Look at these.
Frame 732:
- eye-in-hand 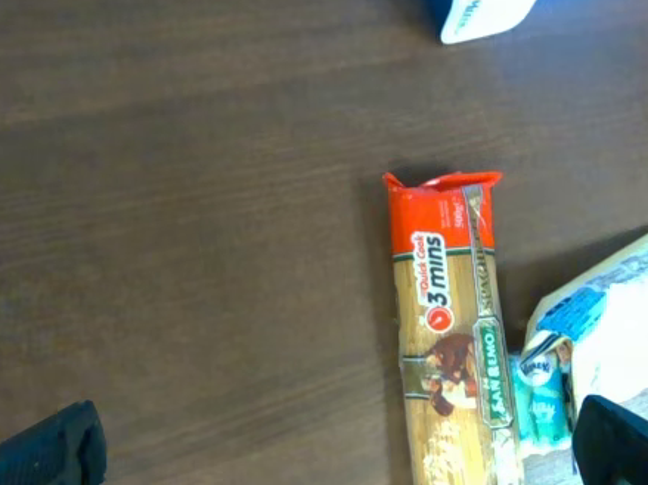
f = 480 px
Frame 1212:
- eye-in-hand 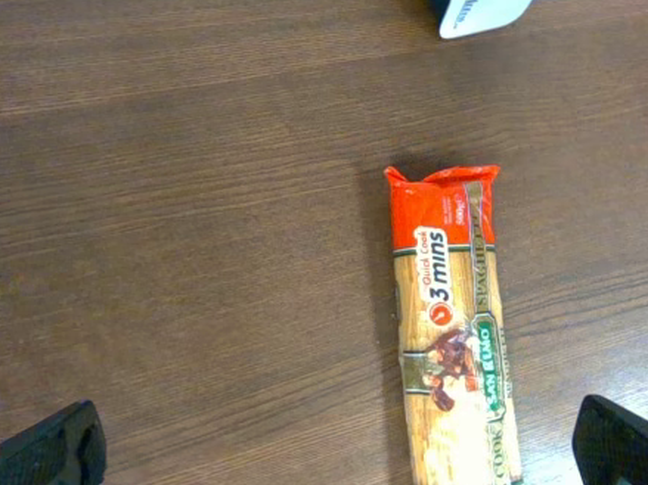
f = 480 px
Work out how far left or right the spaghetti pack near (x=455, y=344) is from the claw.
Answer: right 8.3 centimeters
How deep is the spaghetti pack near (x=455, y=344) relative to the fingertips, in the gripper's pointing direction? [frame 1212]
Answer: 21.8 centimeters
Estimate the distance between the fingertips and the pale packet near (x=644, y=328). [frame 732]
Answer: 35.7 centimeters
